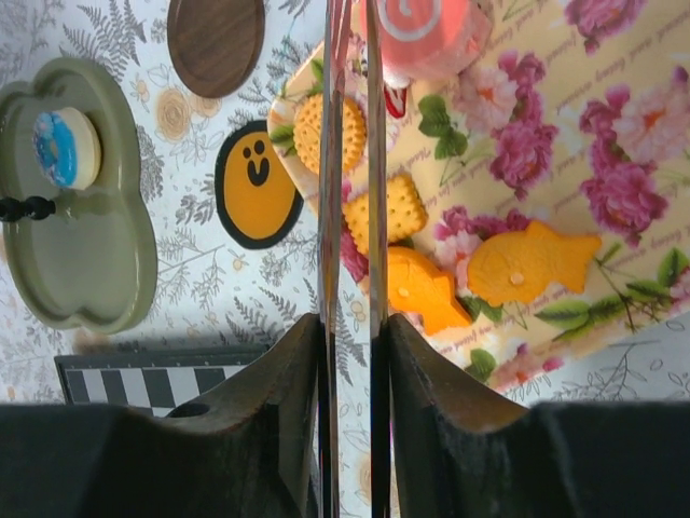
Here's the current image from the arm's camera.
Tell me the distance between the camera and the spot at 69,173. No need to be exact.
I'd say 401 millimetres.
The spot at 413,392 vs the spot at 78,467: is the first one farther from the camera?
Yes
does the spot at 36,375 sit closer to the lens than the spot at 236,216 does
No
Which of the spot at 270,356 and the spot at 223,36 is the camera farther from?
The more distant is the spot at 223,36.
